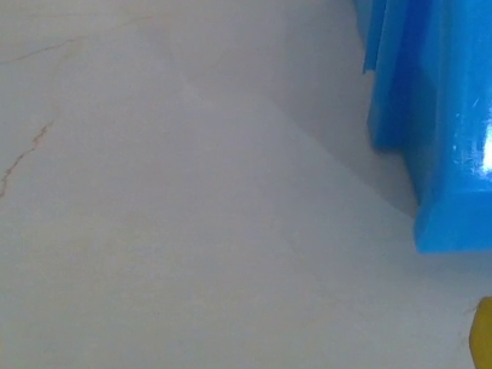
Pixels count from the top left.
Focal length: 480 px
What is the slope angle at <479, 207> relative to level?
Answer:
~89 deg
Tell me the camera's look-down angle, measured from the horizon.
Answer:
~53 deg
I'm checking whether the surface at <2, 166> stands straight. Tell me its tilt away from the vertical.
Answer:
~90 deg
